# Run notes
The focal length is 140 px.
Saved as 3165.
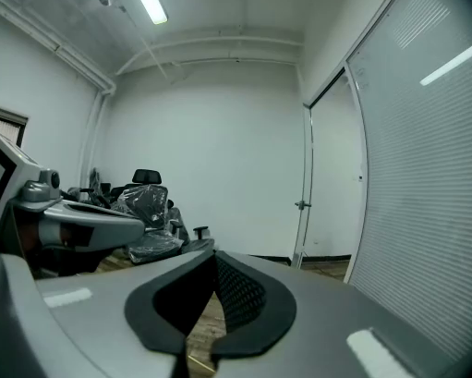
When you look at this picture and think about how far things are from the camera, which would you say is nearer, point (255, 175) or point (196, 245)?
point (196, 245)
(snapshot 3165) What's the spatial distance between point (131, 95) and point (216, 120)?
1.88 m
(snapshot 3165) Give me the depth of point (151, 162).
1.92 m
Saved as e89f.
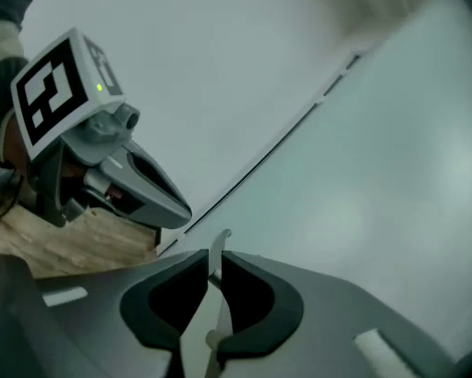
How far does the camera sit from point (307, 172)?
0.63 m
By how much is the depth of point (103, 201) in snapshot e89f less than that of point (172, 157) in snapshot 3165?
1.84 m
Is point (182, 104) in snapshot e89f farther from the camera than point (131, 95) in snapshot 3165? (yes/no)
no
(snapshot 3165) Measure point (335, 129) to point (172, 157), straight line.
2.30 m
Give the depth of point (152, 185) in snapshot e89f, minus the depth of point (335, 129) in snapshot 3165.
-1.44 m
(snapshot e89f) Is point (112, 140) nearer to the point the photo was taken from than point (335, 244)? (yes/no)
yes
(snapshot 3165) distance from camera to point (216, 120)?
1.92 m
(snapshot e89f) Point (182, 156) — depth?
0.83 m
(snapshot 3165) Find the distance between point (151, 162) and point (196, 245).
1.44 m
